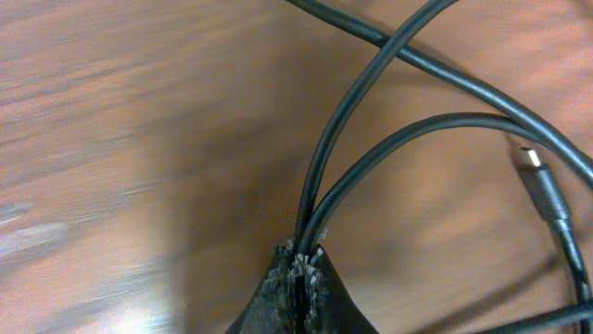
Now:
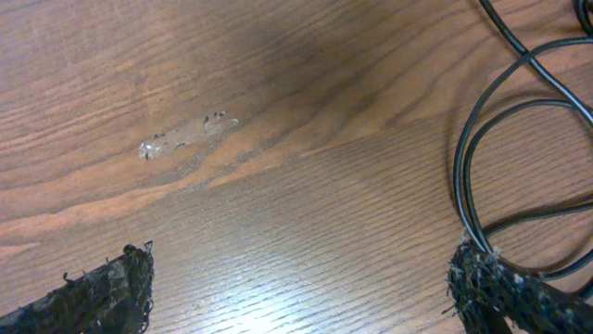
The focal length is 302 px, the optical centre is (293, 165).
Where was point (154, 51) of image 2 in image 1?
out of view
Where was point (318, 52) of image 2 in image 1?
[226, 83]
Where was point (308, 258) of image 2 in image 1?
out of view
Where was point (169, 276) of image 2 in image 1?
out of view
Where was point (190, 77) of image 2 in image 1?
out of view
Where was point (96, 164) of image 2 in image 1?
out of view
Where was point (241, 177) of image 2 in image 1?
out of view
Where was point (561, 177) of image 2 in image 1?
out of view
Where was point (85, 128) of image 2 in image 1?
out of view
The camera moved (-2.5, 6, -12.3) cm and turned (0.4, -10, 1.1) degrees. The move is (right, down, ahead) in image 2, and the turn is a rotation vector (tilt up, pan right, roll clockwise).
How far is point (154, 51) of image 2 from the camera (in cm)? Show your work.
Match in image 1: out of view, so can't triangulate
Depth ≈ 24.2 cm
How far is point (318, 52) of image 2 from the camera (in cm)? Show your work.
Match in image 1: (226, 83)
Lens distortion: small
Without the rotation = (226, 83) rotated by (-0.4, 10, -1.1) degrees = (278, 88)
Shift in x = 278 - 318 = -40 px
Pixels from centre = 278 - 293 = -15 px
Depth = (focal length * move right - pixels from centre * move ahead) / shift = (302 * (-2.5) - (-15) * (-12.3)) / (-40) = (-755 - 184.5) / (-40) = -939.5 / (-40) = 23.5 cm
